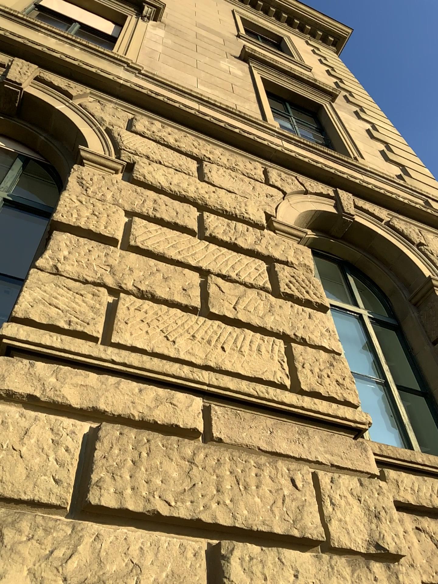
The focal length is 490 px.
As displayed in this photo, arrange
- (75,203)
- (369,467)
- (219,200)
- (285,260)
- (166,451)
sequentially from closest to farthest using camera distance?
(166,451) → (369,467) → (75,203) → (285,260) → (219,200)

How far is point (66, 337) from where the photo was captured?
2824 mm

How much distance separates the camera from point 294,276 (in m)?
4.41

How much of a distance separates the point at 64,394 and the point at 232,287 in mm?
1720

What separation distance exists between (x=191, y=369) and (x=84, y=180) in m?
2.01

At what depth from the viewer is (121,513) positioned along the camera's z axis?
224cm

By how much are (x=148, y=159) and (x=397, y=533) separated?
384 cm

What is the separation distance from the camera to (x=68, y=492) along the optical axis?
2178 millimetres

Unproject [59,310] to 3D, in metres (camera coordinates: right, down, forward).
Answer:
(-0.96, 0.14, 2.95)

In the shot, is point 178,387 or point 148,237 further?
point 148,237

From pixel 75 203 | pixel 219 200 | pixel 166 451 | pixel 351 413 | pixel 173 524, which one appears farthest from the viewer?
pixel 219 200

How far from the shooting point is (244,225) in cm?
477

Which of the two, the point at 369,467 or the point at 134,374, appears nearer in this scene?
the point at 134,374

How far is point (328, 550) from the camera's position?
2514mm

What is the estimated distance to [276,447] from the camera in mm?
2916

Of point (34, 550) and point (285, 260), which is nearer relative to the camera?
point (34, 550)

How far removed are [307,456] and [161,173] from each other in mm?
3047

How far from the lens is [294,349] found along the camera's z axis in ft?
11.9

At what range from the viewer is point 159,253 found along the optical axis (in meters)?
3.83

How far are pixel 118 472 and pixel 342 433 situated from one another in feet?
5.33

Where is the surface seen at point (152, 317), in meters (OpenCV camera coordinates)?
(-0.44, 0.20, 3.25)

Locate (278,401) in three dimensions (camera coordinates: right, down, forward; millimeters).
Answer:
(391, 747, 3158)

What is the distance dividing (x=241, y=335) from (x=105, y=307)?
100 centimetres
